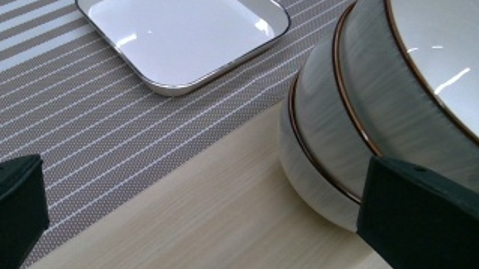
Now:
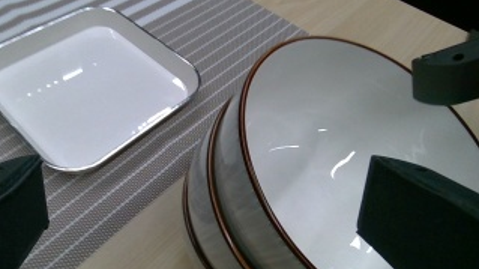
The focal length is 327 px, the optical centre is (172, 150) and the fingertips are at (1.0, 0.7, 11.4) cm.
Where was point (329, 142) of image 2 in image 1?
[444, 58]
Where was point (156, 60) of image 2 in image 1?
[244, 4]
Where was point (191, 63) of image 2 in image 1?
[282, 7]
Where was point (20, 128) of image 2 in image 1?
[120, 51]
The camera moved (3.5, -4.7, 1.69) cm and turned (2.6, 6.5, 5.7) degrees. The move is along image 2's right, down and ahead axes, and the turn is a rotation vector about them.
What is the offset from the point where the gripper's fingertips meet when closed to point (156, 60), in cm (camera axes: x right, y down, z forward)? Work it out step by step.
In image 1: (244, 4)
Lens distortion: small
Without the rotation = (244, 4) rotated by (-2.6, -6.5, -5.7) degrees = (191, 19)
Disparity in y = 19 − 60 = -41 px
Pixels from centre = 19 − 150 = -131 px
Depth = (focal length × move down − pixels from centre × move ahead) ÷ disparity = (327 × (-4.7) − (-131) × 1.69) ÷ (-41) = (-1536.9 − (-221.39)) ÷ (-41) = -1315.51 ÷ (-41) = 32.1 cm
Right of the camera = (x − centre x) × depth ÷ focal length = (156 − 172) × 32.1 ÷ 327 = -1.6 cm
Down from the camera = (y − centre y) × depth ÷ focal length = (60 − 150) × 32.1 ÷ 327 = -8.8 cm
Offset = (right, down, depth) − fingertips = (-1.6, -8.8, 32.1) − (1.0, 0.7, 11.4) = (-2.6, -9.5, 20.7) cm
Between the fingers? no
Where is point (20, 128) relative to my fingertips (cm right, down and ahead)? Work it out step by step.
In image 1: (120, 51)
Lens distortion: small
Without the rotation = (120, 51) rotated by (-2.6, -6.5, -5.7) degrees = (73, 72)
Disparity in y = 72 − 128 = -56 px
Pixels from centre = 72 − 150 = -78 px
Depth = (focal length × move down − pixels from centre × move ahead) ÷ disparity = (327 × (-4.7) − (-78) × 1.69) ÷ (-56) = (-1536.9 − (-131.82)) ÷ (-56) = -1405.08 ÷ (-56) = 25.1 cm
Right of the camera = (x − centre x) × depth ÷ focal length = (20 − 172) × 25.1 ÷ 327 = -11.7 cm
Down from the camera = (y − centre y) × depth ÷ focal length = (128 − 150) × 25.1 ÷ 327 = -1.7 cm
Offset = (right, down, depth) − fingertips = (-11.7, -1.7, 25.1) − (1.0, 0.7, 11.4) = (-12.7, -2.4, 13.7) cm
Between the fingers? no
